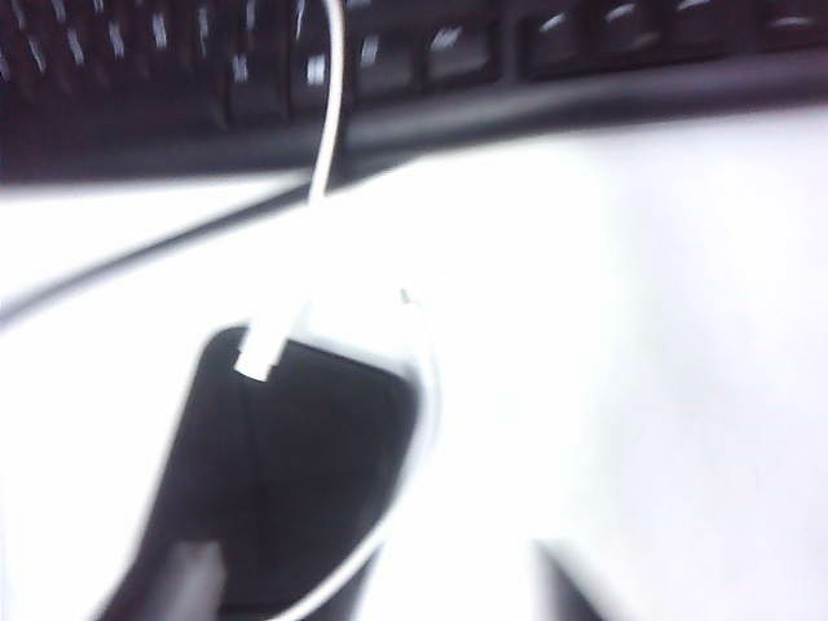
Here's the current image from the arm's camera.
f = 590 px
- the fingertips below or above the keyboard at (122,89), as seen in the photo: Below
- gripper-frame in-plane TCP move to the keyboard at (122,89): Left by 110 mm; up by 44 mm
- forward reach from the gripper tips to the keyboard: 176 mm
